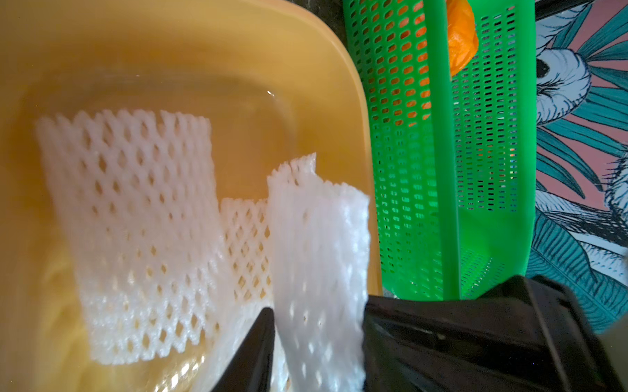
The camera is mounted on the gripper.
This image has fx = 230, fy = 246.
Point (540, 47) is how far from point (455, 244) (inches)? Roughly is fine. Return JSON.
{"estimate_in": 26}
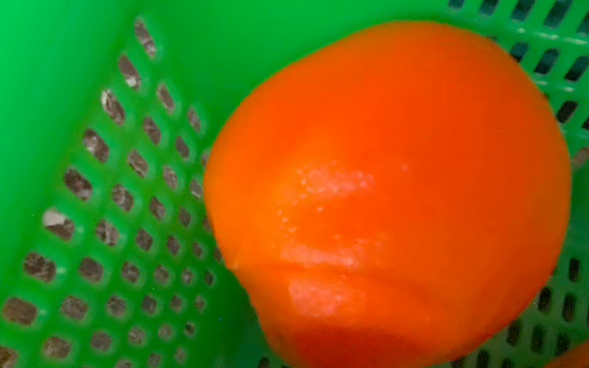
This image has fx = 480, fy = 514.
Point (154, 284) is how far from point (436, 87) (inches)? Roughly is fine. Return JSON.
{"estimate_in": 3}
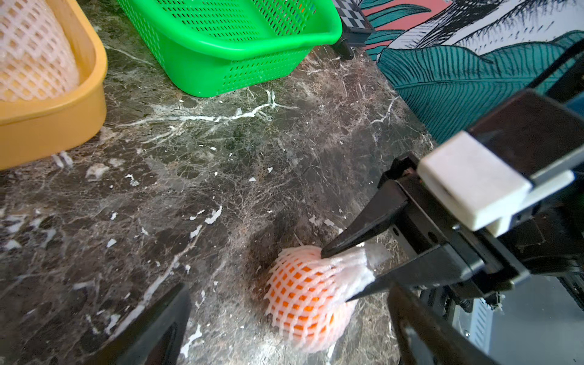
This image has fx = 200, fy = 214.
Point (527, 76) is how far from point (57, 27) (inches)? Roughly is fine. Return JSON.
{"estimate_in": 29}
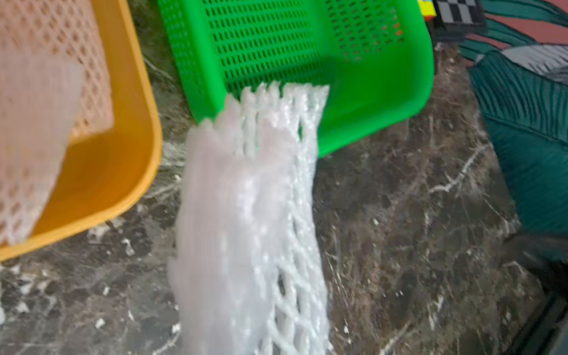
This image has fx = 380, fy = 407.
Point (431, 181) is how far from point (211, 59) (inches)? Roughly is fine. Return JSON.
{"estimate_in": 16}
